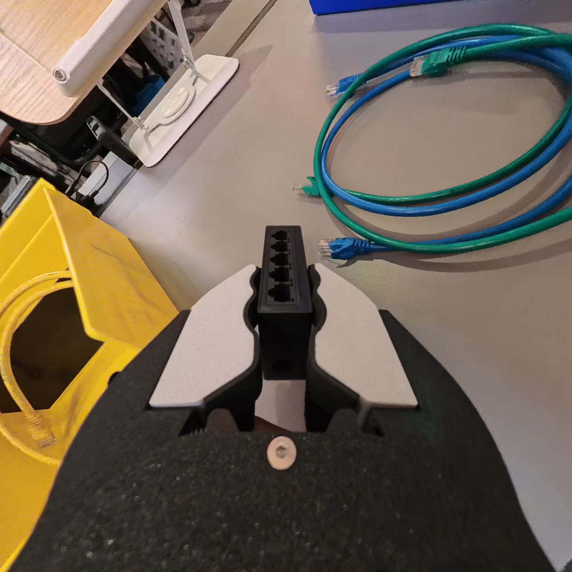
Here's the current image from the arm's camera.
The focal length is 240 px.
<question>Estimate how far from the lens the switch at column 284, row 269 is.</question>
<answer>Maybe 124 mm.</answer>
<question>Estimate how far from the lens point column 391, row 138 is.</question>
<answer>Maybe 204 mm.</answer>
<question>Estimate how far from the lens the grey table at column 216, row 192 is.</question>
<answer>Maybe 291 mm.</answer>
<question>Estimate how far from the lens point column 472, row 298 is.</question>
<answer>Maybe 140 mm.</answer>
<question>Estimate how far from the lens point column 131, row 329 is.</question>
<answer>Maybe 147 mm.</answer>
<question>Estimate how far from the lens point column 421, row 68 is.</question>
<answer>Maybe 203 mm.</answer>
